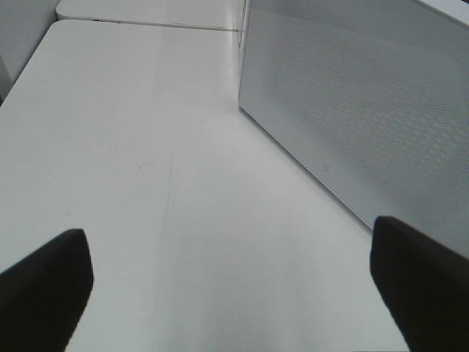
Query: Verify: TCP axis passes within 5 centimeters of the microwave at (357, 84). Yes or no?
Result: no
